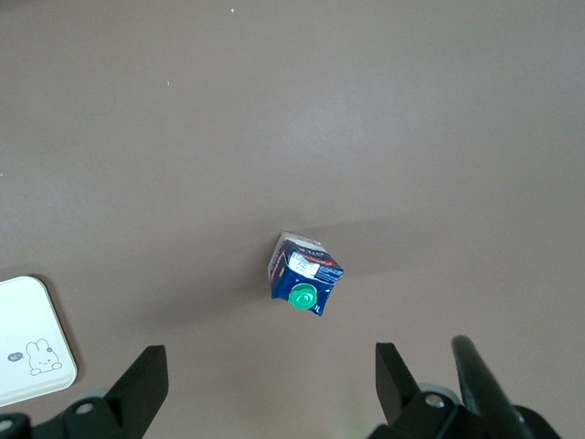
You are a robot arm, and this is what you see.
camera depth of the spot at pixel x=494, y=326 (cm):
65.7
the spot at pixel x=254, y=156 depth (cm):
60.6
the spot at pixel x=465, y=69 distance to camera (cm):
59.2
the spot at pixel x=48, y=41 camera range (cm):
57.4
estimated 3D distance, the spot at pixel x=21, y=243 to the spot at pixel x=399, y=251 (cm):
67.1
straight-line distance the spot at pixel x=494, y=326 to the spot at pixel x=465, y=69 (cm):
46.7
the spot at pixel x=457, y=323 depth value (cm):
65.5
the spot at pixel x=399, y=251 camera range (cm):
63.4
